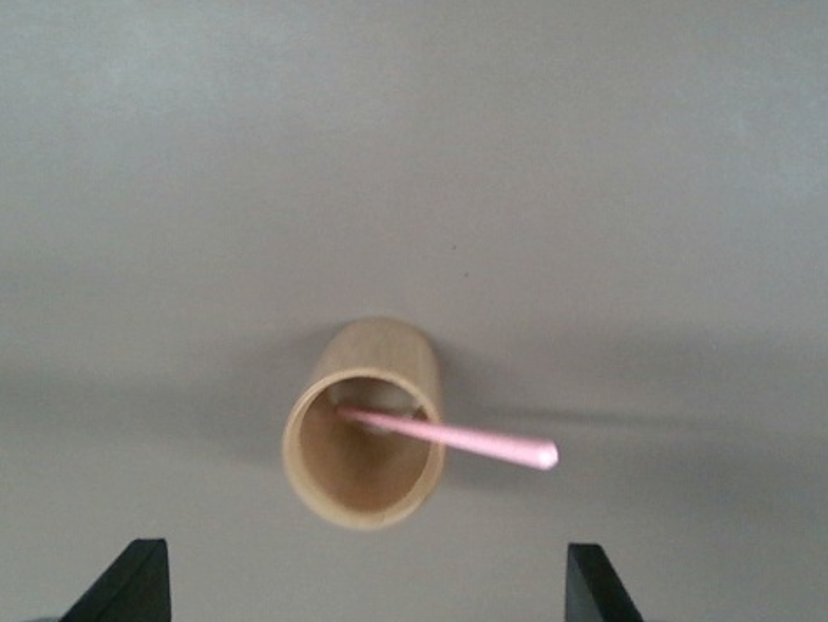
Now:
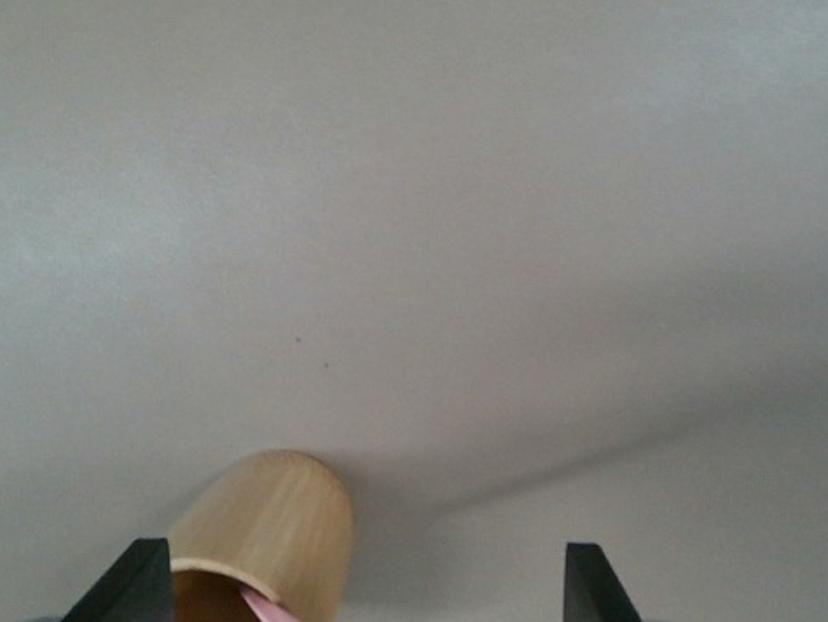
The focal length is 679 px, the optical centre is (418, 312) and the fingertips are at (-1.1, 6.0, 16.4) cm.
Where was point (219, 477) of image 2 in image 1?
[351, 325]
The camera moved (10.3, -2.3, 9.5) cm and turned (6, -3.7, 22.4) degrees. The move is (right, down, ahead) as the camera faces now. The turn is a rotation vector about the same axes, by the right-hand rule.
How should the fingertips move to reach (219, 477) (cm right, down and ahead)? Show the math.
Same point in image 1: (351, 325)
Lens distortion: small
Corrected for the turn = (351, 325) rotated by (-6, 3.7, -22.4) degrees = (417, 411)
Parallax in x = 417 - 219 = 198 px
Pixels from centre = 417 - 418 = -1 px
Depth = (focal length * move right - pixels from centre * move ahead) / parallax = (679 * 10.3 - (-1) * 9.5) / 198 = (6993.7 - (-9.5)) / 198 = 7003.2 / 198 = 35.4 cm
Right of the camera: about -10.5 cm
Down from the camera: about 8.7 cm
Offset = (right, down, depth) - fingertips = (-10.5, 8.7, 35.4) - (-1.1, 6.0, 16.4) = (-9.4, 2.7, 19.0) cm
Between the fingers? no
